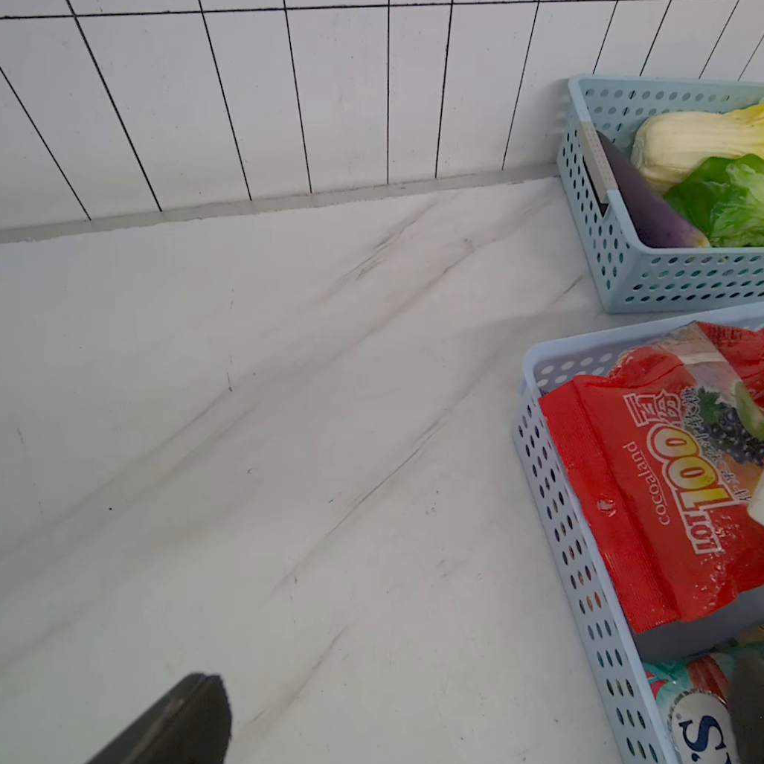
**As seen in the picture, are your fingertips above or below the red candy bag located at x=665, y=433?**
Below.

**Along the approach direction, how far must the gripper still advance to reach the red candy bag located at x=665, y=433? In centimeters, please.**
15.9 cm.

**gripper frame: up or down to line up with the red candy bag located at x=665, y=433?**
Down.

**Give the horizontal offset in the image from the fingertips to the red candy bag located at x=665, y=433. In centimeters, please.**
10.9 cm to the right.

